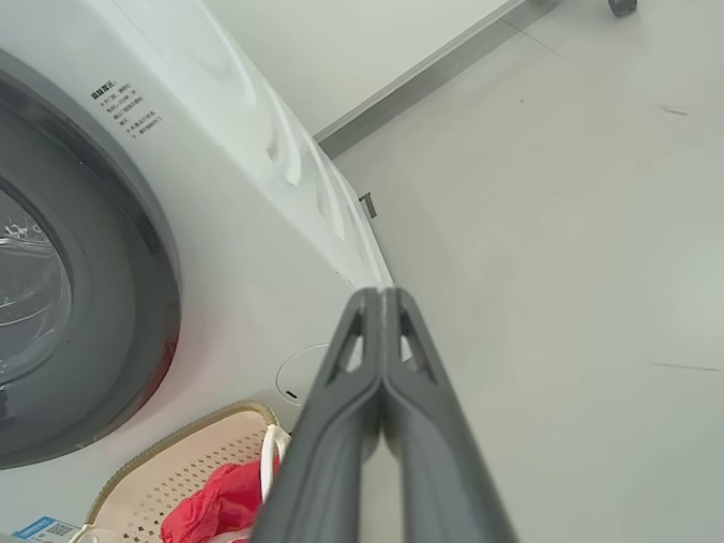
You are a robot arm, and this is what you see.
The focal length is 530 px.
So how far away from us is the point at <533, 258> in this picture (cm)?
Approx. 67.9 cm.
Depth to the point at <285, 46>, please. Report lengths in cm.
Approx. 102.1 cm.
Would the point at <337, 269> be more than 40 cm from the camera in this shot? True or false?
True.
The point at <38, 537> is less than 40 cm from camera, true? True or false?
False.
Estimate depth: the point at <515, 257>. Report lengths in cm.
Approx. 69.7 cm.
Tell me how far it is between the point at <38, 537> and the point at <515, 257>. Report lengths in cm.
Approx. 75.9 cm.
ok so the point at <251, 108> and the point at <458, 137>, which one is further away from the camera in this shot
The point at <458, 137>.
